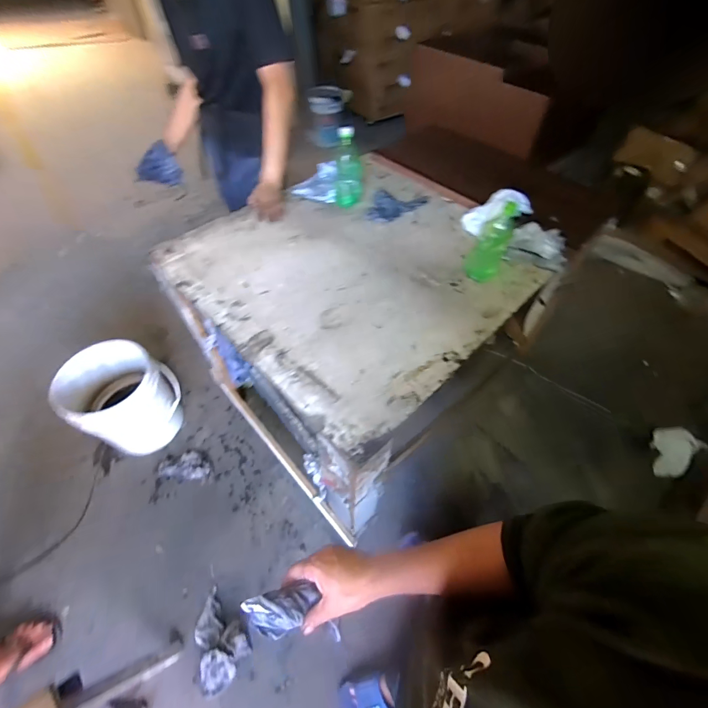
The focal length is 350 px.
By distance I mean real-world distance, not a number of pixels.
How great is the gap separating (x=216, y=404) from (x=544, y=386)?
1546 millimetres

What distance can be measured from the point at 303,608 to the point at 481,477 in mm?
1188

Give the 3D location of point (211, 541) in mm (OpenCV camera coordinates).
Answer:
(-506, 667, 1299)

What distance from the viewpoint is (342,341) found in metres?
0.77

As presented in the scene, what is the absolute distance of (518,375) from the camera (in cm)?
177.4

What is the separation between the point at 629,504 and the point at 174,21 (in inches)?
92.01

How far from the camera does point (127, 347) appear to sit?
4.794ft

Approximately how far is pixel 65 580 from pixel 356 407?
1242 millimetres

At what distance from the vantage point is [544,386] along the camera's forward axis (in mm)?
1702

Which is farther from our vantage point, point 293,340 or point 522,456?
point 522,456

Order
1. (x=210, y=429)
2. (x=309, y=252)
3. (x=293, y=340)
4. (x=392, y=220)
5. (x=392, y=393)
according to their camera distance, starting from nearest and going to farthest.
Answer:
(x=392, y=393) < (x=293, y=340) < (x=309, y=252) < (x=392, y=220) < (x=210, y=429)

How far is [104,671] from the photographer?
107.3cm

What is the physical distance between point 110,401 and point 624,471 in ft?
6.86

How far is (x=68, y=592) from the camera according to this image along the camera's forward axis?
118.3 cm

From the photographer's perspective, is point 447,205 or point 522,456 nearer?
point 447,205

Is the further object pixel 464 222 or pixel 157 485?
pixel 157 485

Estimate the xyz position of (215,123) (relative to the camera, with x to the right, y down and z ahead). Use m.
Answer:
(-0.474, -0.795, 1.211)

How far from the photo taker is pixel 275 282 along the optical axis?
89.8cm

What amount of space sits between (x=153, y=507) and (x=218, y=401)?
465 millimetres

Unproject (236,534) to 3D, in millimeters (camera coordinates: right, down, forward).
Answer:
(-424, 649, 1311)

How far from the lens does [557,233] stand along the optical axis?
36.68 inches

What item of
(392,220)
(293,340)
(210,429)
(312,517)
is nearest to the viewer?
(293,340)

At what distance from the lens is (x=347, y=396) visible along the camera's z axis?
0.70 m
